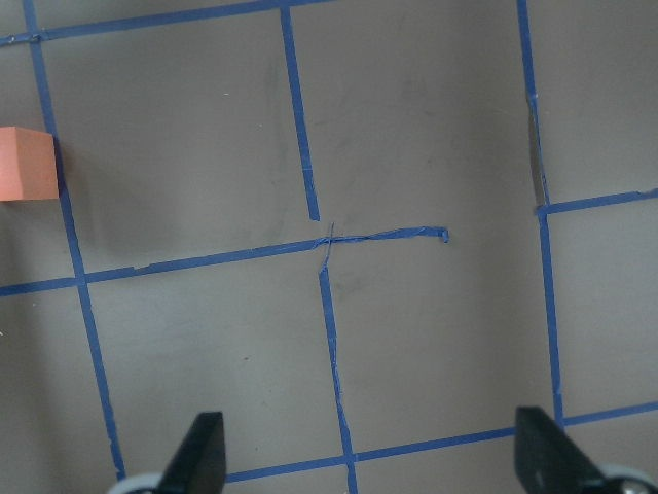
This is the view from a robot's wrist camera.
Prompt: How much farther forward along the tool axis is the orange block than the fingertips? (Unit: m)
Response: 0.272 m.

Prompt: The orange block: left or right of the hand?
Response: Left.

